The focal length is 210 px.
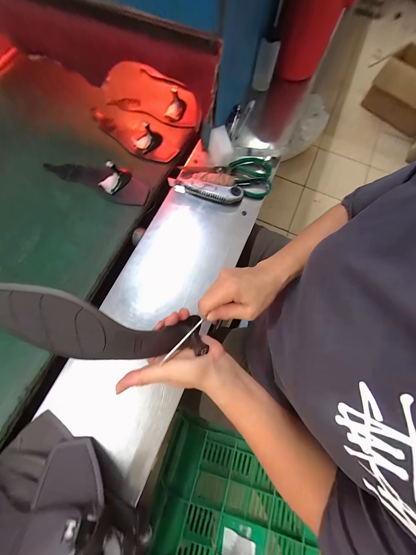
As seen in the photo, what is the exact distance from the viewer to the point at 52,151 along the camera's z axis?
0.52 m

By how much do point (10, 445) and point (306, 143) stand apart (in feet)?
6.59

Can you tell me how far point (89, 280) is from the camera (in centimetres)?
41.4

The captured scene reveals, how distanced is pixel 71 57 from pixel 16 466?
0.75 meters

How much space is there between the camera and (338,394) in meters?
0.18

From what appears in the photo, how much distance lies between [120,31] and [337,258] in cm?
53.0

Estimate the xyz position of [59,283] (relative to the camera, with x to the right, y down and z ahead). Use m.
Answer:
(-0.285, 0.012, 0.399)

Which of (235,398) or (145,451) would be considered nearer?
(235,398)

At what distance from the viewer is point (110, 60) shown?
0.43 metres

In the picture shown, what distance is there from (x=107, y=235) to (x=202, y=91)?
0.34 metres

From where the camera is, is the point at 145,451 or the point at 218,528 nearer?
the point at 145,451

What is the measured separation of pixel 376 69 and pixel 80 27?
254.7 cm

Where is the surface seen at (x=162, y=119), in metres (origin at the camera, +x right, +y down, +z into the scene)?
(-0.120, -0.415, 0.546)

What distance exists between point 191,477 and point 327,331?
55.5cm

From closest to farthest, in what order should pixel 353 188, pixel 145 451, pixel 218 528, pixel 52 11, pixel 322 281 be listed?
pixel 322 281, pixel 145 451, pixel 52 11, pixel 218 528, pixel 353 188

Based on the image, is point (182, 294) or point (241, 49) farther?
point (241, 49)

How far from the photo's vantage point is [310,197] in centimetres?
162.4

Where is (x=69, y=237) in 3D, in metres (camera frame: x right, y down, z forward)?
(-0.290, -0.084, 0.434)

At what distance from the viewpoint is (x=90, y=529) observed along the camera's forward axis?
0.24 meters

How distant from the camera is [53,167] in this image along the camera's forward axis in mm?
483

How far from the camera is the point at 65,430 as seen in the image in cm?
31.3

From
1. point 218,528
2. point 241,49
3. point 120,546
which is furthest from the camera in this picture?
point 241,49

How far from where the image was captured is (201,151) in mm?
496
